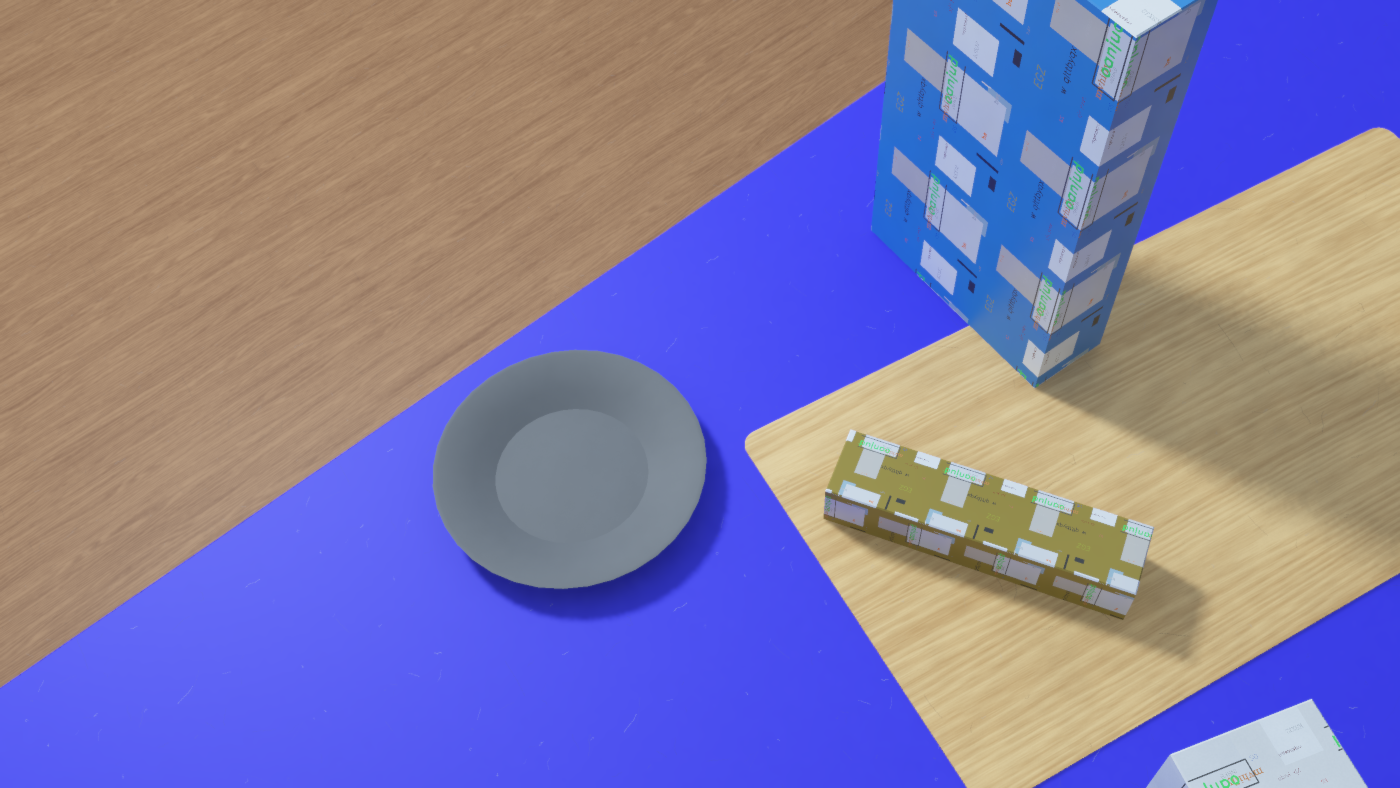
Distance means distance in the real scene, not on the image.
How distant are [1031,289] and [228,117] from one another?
1.699m

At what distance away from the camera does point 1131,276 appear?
1.014 meters

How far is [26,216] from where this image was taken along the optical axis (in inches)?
85.35

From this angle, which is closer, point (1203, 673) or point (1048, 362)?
point (1203, 673)

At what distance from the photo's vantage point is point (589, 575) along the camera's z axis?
88.8cm

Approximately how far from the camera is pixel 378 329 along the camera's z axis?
202.9 cm

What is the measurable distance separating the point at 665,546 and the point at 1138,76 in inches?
15.37

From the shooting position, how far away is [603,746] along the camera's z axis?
2.778 feet

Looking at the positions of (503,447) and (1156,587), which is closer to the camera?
(1156,587)

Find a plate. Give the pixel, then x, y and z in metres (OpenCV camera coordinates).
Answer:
[569,469], at (-0.086, 0.050, 0.944)

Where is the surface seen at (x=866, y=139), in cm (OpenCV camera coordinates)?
(12.7, -19.4, 109.5)

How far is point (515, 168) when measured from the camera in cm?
218.2

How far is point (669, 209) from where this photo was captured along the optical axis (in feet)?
6.977

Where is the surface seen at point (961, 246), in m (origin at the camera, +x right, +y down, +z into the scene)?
(0.172, -0.097, 0.947)

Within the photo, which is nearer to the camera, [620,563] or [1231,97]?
[620,563]

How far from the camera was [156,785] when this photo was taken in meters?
0.844

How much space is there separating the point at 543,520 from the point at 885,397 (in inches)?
9.56

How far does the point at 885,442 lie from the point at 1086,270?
16.1 cm
